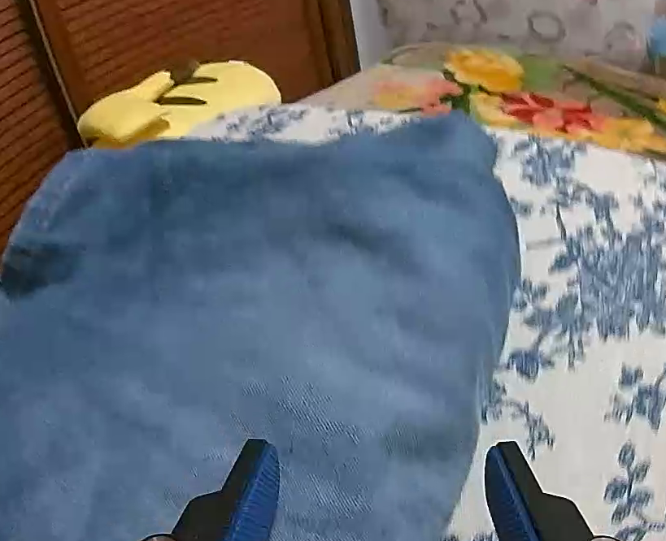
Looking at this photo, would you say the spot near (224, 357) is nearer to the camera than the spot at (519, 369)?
yes
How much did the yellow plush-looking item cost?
The photo doesn't show its price, so I can't tell.
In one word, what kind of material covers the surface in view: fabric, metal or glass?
Fabric
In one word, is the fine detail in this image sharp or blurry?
Blurry
